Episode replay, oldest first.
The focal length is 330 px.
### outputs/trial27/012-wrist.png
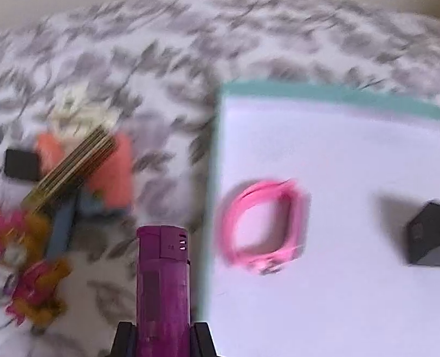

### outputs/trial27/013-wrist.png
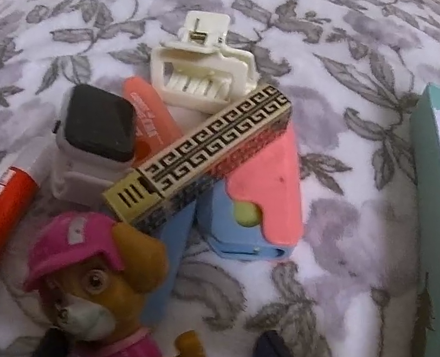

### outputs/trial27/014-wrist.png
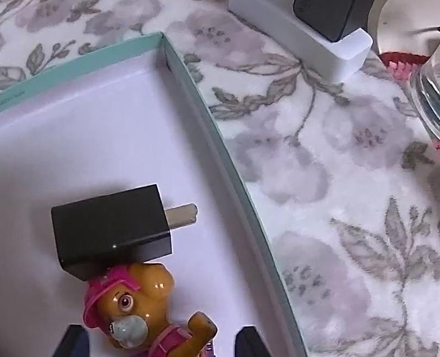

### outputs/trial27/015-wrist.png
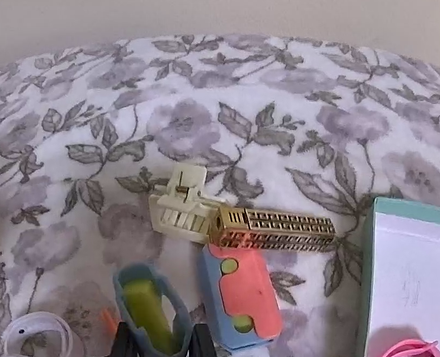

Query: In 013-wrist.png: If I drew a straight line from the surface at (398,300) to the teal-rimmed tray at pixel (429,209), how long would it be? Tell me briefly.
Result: 4.4 centimeters
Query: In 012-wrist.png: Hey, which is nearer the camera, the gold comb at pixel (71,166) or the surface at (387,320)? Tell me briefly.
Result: It's the surface at (387,320).
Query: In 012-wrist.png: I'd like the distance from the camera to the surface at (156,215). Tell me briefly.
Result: The depth is 24.1 centimeters.
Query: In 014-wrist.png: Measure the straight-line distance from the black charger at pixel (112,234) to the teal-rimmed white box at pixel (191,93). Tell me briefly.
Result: The distance is about 10.0 centimeters.
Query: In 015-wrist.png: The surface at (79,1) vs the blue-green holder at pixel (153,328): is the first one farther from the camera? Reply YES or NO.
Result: YES
